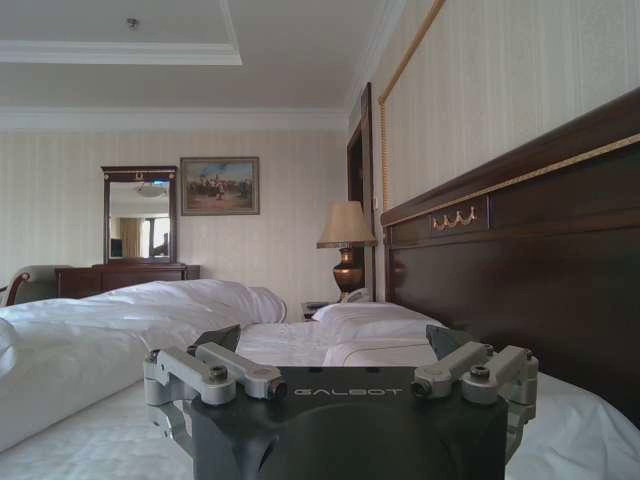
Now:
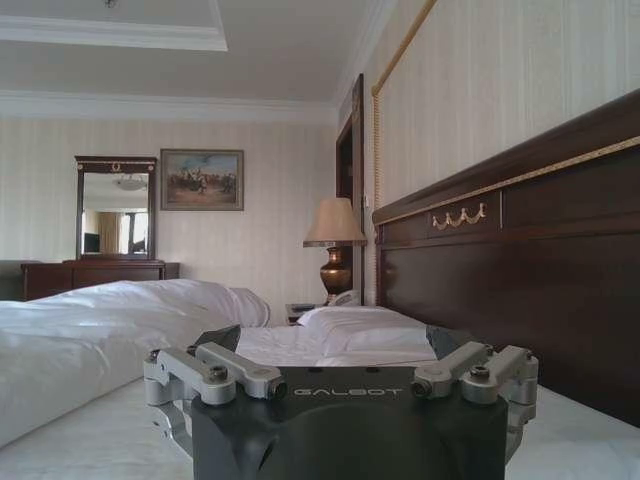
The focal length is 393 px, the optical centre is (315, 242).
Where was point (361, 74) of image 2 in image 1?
[369, 83]
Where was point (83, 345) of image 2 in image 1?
[130, 335]
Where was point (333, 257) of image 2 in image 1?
[345, 257]
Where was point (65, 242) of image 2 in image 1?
[93, 248]
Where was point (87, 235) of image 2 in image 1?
[112, 240]
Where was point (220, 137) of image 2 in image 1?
[236, 145]
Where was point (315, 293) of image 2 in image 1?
[329, 291]
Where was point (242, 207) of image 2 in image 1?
[258, 211]
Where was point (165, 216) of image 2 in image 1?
[185, 221]
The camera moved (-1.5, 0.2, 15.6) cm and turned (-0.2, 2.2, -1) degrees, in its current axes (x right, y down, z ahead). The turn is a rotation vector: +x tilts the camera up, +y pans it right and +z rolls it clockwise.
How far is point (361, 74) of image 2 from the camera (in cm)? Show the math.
Match in image 1: (369, 83)
Lens distortion: small
Without the rotation = (369, 83) rotated by (0.2, -2.2, 1) degrees = (357, 83)
Shift in y = 83 − 74 = 9 px, too small to triangulate
Depth by eye ≈ 284.0 cm
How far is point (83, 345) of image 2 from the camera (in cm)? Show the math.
Match in image 1: (130, 335)
Lens distortion: small
Without the rotation = (130, 335) rotated by (0.2, -2.2, 1) degrees = (110, 332)
Shift in x = 110 − 83 = 27 px
Pixels from centre = 110 − 315 = -205 px
Depth = (focal length × move right − pixels from centre × move ahead) / shift = (393 × (-1.5) − (-205) × 15.6) / 27 = (-589.5 − (-3198)) / 27 = 2608.5 / 27 = 96.6 cm
